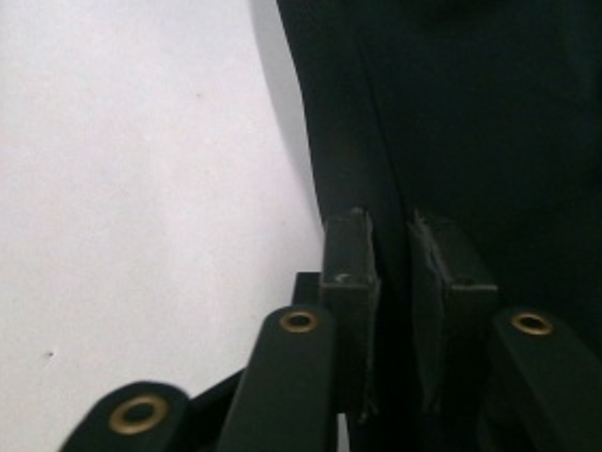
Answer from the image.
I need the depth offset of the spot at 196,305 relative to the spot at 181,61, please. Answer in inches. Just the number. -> -1.0
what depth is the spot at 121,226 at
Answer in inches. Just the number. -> 4.6
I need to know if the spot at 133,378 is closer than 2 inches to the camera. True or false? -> false
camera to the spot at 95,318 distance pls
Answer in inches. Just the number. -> 4.3
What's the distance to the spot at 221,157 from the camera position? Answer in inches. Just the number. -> 5.0
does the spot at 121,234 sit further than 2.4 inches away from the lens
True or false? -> true
